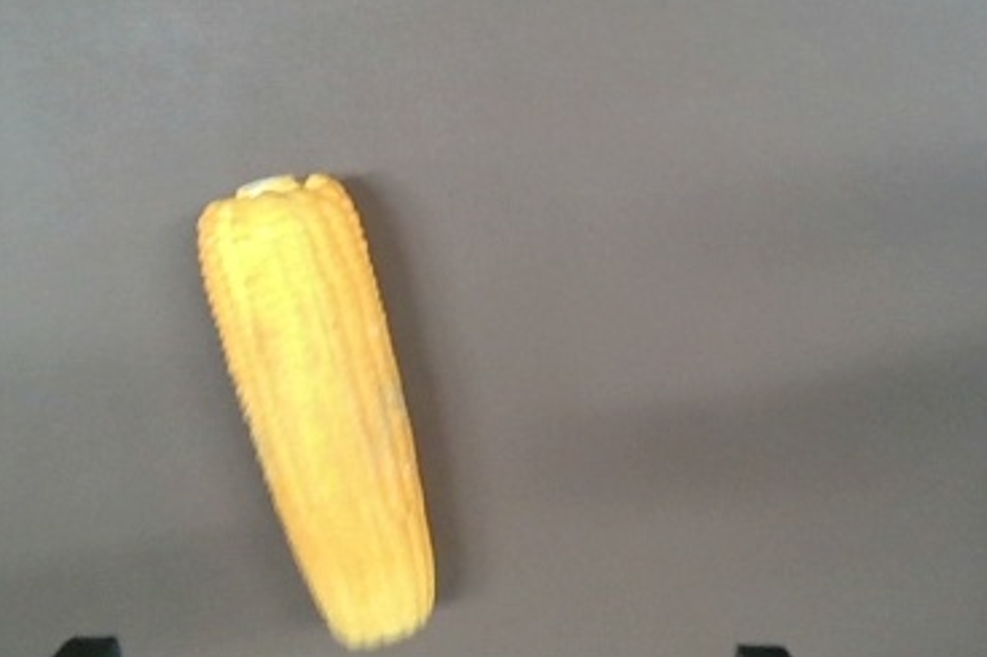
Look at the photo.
is the corn at x=317, y=408 over 8 cm wide nope
How far off is the corn at x=317, y=408 from whoever took this picture? Tell me briefly. Maybe 31.9 cm.
What would the corn at x=317, y=408 measure tip to tip? Tell me briefly. 16.0 cm or so.
